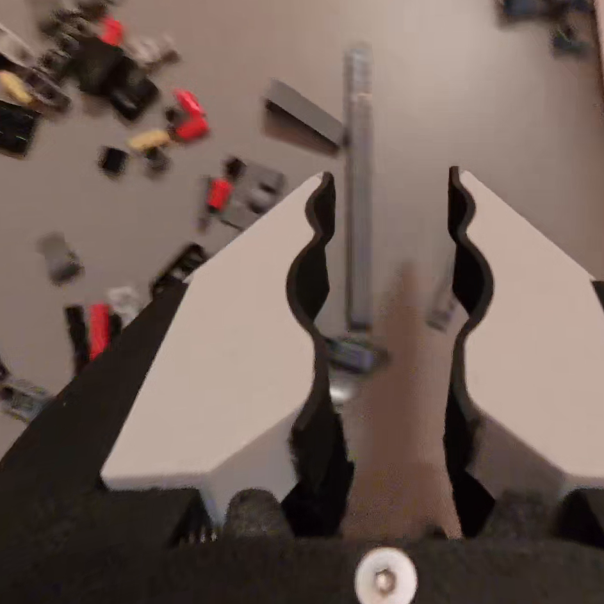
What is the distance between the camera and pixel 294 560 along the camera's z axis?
0.056m

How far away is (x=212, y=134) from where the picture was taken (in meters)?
0.191

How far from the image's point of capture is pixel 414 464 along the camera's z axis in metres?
0.192

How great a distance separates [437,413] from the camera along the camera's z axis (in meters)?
0.190

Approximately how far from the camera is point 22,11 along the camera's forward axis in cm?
19.4

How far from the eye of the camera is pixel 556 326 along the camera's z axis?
0.259 feet

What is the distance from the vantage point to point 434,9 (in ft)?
0.595

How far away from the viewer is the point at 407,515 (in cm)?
19.3

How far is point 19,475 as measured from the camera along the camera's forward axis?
0.073m
